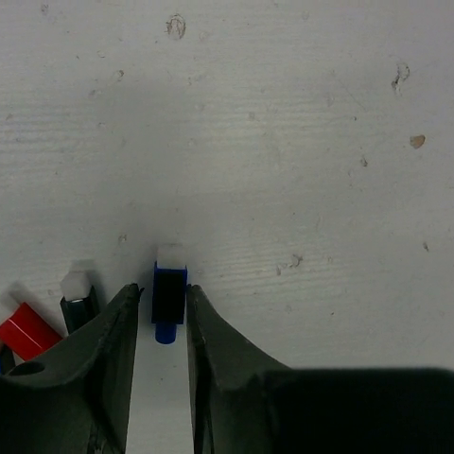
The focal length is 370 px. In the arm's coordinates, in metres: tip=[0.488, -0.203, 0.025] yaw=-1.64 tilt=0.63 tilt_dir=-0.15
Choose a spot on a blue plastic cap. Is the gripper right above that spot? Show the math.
Blue plastic cap: at (165, 330)
Where the gripper would land: (168, 290)
Offset right in the picture ≈ -0.001 m
Offset up in the picture ≈ -0.017 m
Picture right, in the arm's axes = (cos(yaw), sin(yaw)) = (cos(-1.64), sin(-1.64)) = (-0.069, -0.998)
Picture up, in the arm's axes = (-sin(yaw), cos(yaw)) = (0.998, -0.069)
Move = offset right * picture right + offset up * picture up = -0.001 * (-0.069, -0.998) + (-0.017) * (0.998, -0.069) = (-0.017, 0.002) m
Goal = tip + move = (0.488, -0.203) + (-0.017, 0.002) = (0.471, -0.201) m
Distance to move = sqrt((-0.017)^2 + 0.002^2) = 0.017 m
Lined up (within 0.02 m)? 0.017 < 0.02, so yes
